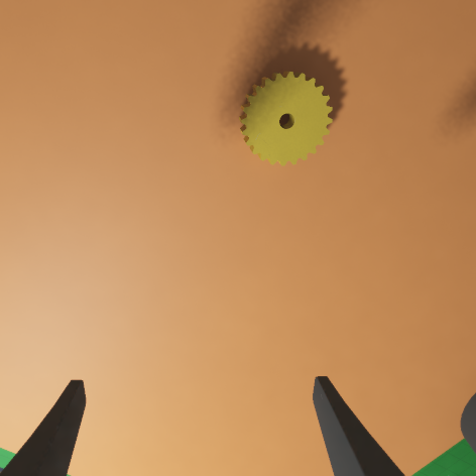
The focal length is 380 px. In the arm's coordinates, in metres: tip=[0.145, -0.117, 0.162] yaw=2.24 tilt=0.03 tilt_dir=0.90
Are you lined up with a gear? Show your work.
Gear: at (299, 124)
Where the gripper would land: (198, 270)
Gap right in the picture ≈ 0.045 m
Gap up in the picture ≈ 0.080 m
Picture right, in the arm's axes = (cos(yaw), sin(yaw)) = (cos(2.24), sin(2.24)) = (-0.620, 0.784)
Picture up, in the arm's axes = (-sin(yaw), cos(yaw)) = (-0.784, -0.620)
Move = gap right × picture right + gap up × picture up = 0.045 × (-0.620, 0.784) + 0.080 × (-0.784, -0.620) = (-0.091, -0.014) m
Target = tip + move = (0.145, -0.117) + (-0.091, -0.014) = (0.054, -0.131) m
Distance to move = √((-0.091)² + (-0.014)²) = 0.092 m
Lined up (within 0.02 m)? 0.092 ≥ 0.02, so no
